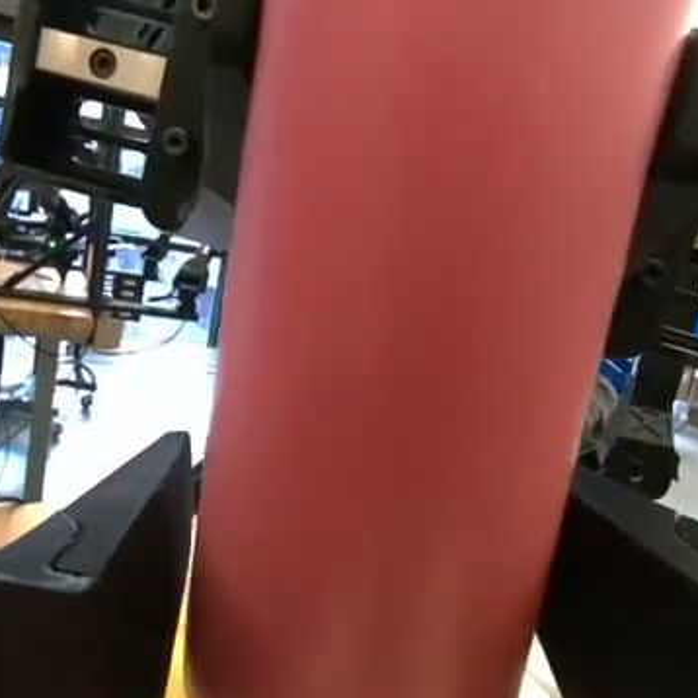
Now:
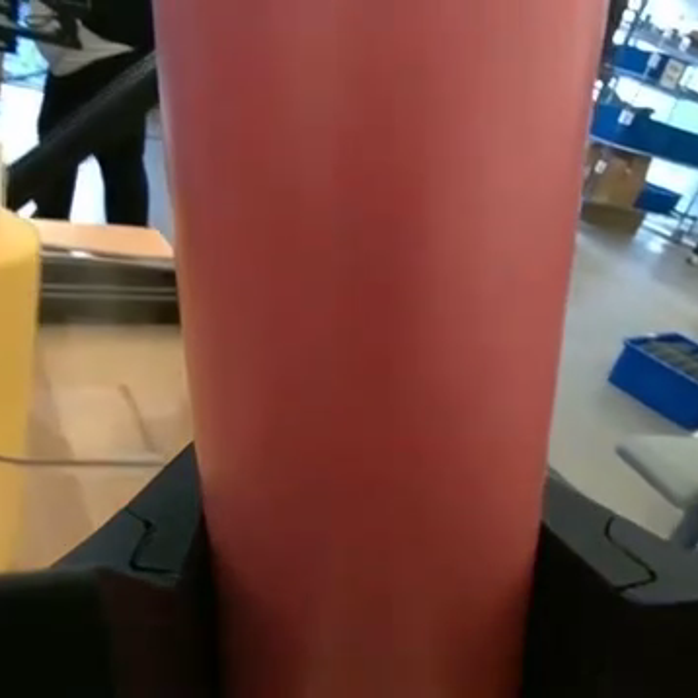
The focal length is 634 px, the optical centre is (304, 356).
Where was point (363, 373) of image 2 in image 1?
moved
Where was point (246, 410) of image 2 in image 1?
moved
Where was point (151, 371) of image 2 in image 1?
hidden
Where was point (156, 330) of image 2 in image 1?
hidden
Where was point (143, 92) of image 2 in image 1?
hidden
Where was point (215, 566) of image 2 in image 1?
on the gripper
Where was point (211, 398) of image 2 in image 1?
moved
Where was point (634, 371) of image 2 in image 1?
out of view
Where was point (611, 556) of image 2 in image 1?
on the gripper
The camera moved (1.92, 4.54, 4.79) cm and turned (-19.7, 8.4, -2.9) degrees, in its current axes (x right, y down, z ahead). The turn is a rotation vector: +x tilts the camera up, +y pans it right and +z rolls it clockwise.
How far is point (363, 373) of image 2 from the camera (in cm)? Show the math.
Match in image 1: it moved, so can't triangulate
Estimated depth ≈ 5.7 cm
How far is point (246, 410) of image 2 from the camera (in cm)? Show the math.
Match in image 1: it moved, so can't triangulate
Estimated depth ≈ 6.1 cm
